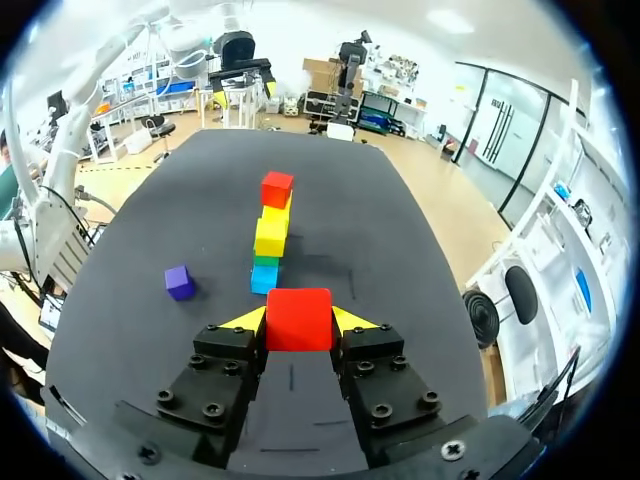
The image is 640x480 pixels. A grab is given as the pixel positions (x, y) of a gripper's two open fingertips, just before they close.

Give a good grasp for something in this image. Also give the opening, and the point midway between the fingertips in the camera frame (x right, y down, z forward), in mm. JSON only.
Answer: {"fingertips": [[165, 291], [200, 281]], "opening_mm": 53, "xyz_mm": [-161, 70, 235]}

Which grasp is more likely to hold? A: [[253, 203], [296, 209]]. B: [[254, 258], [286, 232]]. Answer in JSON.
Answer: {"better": "A", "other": "finger_hits_object"}

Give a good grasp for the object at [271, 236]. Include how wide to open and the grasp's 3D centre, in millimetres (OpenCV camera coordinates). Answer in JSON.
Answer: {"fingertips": [[244, 231], [295, 194]], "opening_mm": 88, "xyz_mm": [-39, -25, 238]}

